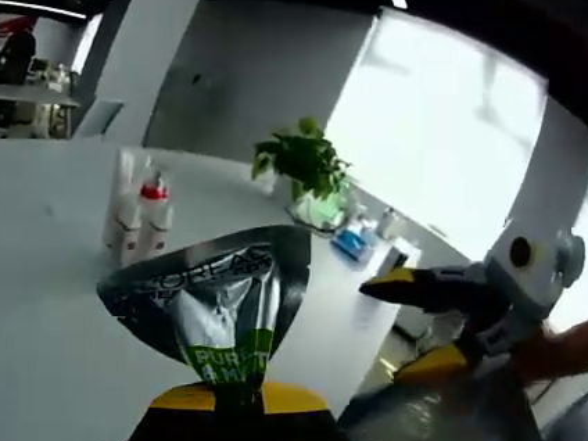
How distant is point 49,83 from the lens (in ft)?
10.89

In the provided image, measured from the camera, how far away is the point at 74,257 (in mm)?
356

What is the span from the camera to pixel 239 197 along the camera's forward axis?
40.37 inches

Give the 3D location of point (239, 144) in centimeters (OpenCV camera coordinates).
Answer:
(-55.1, -79.6, 297.3)

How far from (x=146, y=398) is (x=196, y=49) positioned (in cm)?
383.2

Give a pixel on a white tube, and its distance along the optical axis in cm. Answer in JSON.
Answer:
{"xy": [115, 199], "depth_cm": 35.5}

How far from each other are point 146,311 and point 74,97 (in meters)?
3.39

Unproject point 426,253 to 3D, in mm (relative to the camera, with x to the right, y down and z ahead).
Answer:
(1109, 242, 2265)

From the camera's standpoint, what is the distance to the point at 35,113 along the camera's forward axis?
2.92m

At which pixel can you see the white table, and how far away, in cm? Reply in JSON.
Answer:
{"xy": [3, 348], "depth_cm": 16.7}

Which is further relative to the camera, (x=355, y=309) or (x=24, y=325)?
(x=355, y=309)

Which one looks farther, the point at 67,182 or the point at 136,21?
the point at 136,21

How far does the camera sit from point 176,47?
252.7 cm

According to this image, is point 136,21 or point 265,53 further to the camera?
point 265,53

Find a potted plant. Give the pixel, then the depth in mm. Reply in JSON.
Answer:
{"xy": [303, 165], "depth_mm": 1145}

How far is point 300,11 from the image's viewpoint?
2595 mm

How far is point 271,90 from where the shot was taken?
2.79m

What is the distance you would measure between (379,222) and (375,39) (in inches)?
76.60

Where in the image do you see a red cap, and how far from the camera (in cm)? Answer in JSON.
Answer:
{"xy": [154, 193], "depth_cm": 40.4}

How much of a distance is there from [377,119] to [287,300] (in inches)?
104.06

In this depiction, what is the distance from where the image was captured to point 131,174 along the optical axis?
0.36 meters
